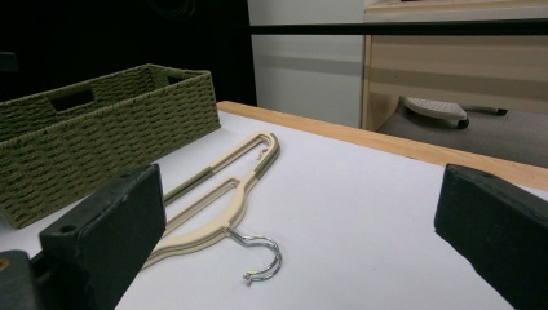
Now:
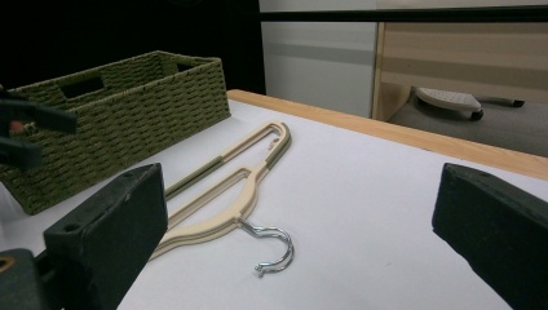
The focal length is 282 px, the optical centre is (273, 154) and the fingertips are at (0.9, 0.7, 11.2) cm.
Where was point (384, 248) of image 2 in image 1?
[371, 254]
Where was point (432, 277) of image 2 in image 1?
[418, 280]
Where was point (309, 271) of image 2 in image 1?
[297, 279]
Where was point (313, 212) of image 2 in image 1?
[301, 220]
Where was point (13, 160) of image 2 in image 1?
[1, 174]
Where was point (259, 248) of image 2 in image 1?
[247, 257]
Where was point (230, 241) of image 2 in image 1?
[219, 251]
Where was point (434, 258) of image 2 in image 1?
[420, 263]
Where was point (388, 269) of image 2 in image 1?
[374, 274]
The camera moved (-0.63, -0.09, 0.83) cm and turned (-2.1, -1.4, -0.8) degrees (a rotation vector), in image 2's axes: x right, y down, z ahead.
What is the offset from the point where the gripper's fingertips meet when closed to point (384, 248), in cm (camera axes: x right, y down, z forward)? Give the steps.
Match in image 1: (371, 254)
Lens distortion: small
With the camera's turn undone = (371, 254) rotated by (2.1, 1.4, 0.8) degrees = (376, 245)
Disparity in x = 376 - 384 = -8 px, too small to triangulate
Estimated depth: about 28.4 cm
Right of the camera = (x - centre x) * depth / focal length = (384 - 273) * 28.4 / 282 = 11.2 cm
Down from the camera = (y - centre y) * depth / focal length = (248 - 154) * 28.4 / 282 = 9.5 cm
Offset = (right, down, depth) - fingertips = (11.2, 9.5, 28.4) - (0.9, 0.7, 11.2) = (10.3, 8.8, 17.2) cm
If I closed now, would that point be between the fingertips? no
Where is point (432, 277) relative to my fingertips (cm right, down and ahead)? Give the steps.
Match in image 1: (418, 280)
Lens distortion: small
With the camera's turn undone = (418, 280) rotated by (2.1, 1.4, 0.8) degrees = (423, 271)
Disparity in x = 423 - 432 = -9 px, too small to triangulate
Estimated depth: about 25.3 cm
Right of the camera = (x - centre x) * depth / focal length = (432 - 273) * 25.3 / 282 = 14.3 cm
Down from the camera = (y - centre y) * depth / focal length = (277 - 154) * 25.3 / 282 = 11.0 cm
Offset = (right, down, depth) - fingertips = (14.3, 11.0, 25.3) - (0.9, 0.7, 11.2) = (13.4, 10.3, 14.1) cm
If I closed now, would that point be between the fingertips? no
